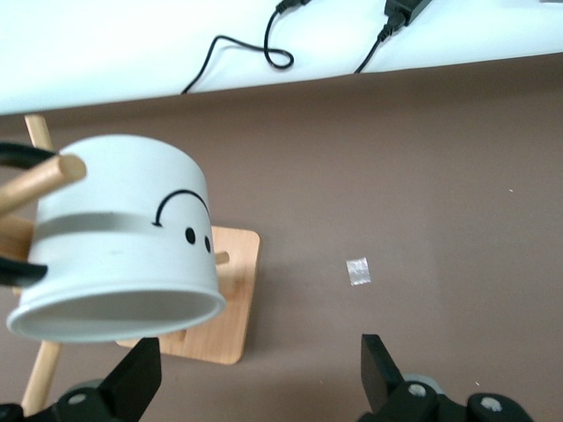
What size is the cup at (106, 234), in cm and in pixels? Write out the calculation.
Physical size ~ 10.1 cm
Endpoints: (96, 137), (118, 338)
Apparent size = sqrt((118 - 96)**2 + (338 - 137)**2) = 202 px
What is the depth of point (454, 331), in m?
0.386
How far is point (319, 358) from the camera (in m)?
0.393
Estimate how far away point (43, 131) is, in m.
0.219
